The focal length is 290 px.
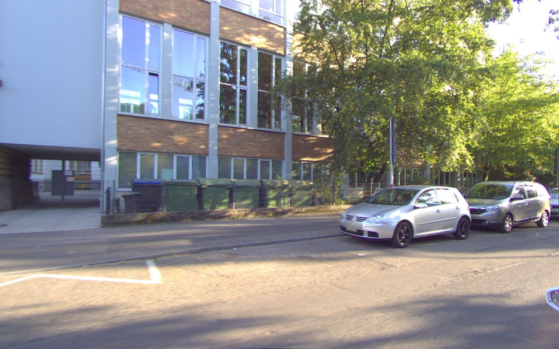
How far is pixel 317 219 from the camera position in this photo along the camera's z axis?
35.4 feet

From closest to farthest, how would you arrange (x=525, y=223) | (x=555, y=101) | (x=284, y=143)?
1. (x=525, y=223)
2. (x=284, y=143)
3. (x=555, y=101)

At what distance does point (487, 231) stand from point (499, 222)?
58 centimetres

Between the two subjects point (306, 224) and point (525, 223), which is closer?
point (306, 224)

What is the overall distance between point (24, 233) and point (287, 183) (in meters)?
8.75

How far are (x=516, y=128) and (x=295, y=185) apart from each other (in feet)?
64.9

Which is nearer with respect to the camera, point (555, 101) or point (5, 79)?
point (5, 79)

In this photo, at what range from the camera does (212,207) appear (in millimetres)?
10980

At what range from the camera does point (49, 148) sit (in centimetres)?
1457

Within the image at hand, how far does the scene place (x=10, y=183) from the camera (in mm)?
13629

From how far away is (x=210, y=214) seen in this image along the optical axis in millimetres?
10636

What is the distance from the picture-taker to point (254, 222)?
9.79m

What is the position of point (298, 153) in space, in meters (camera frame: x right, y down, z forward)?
(1.04, -1.39, 17.71)

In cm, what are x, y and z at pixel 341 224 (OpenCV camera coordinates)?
(153, 117, 733)

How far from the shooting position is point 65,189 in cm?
1470

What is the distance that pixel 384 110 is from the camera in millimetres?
10097

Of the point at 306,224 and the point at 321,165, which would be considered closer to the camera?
the point at 306,224

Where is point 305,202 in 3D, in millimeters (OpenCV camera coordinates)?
(1090, 1133, 13220)

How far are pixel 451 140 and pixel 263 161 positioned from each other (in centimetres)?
974

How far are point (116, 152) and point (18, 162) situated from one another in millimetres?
6966

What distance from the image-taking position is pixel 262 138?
16.4 metres

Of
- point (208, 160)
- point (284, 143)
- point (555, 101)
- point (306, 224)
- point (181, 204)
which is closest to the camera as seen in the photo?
point (306, 224)

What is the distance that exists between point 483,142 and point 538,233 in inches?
500
